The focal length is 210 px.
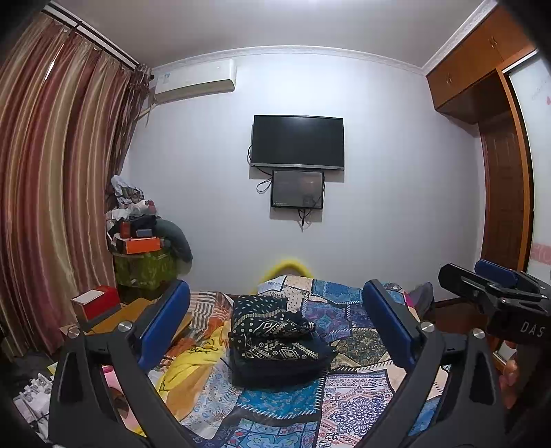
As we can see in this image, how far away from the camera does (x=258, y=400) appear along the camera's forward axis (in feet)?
1.297

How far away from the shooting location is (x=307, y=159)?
1.569m

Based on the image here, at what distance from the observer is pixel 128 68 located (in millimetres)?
1338

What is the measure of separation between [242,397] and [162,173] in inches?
74.00

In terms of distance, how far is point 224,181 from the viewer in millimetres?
1698

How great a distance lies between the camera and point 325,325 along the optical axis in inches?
27.23

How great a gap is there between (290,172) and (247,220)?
516mm

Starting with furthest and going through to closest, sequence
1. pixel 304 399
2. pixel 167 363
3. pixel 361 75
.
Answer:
pixel 361 75 > pixel 167 363 > pixel 304 399

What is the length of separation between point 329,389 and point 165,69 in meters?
2.772

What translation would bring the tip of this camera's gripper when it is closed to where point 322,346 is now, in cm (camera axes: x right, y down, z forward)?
(11.8, 28.0, 33.2)

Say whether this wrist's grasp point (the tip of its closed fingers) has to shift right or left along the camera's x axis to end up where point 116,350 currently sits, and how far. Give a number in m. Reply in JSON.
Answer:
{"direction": "left", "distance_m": 0.061}

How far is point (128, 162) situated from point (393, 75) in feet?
9.367

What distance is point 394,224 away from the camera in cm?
161.0

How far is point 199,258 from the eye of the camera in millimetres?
1766

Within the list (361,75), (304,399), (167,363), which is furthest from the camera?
(361,75)

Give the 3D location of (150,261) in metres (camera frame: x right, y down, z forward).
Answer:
(-0.929, 0.290, 1.356)

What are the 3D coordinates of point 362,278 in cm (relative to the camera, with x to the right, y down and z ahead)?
(74.1, 47.9, 167.5)

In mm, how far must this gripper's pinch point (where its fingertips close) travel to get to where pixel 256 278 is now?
1681

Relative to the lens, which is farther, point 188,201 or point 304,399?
point 188,201

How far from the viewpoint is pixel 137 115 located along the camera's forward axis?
1615 millimetres

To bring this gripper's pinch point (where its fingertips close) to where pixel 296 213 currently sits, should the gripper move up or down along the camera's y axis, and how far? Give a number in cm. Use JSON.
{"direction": "up", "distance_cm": 10.9}

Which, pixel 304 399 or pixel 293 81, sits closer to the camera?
pixel 304 399

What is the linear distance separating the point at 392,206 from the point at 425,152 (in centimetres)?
65.6

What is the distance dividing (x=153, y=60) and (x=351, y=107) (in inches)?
82.34

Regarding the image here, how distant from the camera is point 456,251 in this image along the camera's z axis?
1570mm

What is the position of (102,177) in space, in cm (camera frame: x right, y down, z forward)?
(-147.5, -37.8, 132.2)
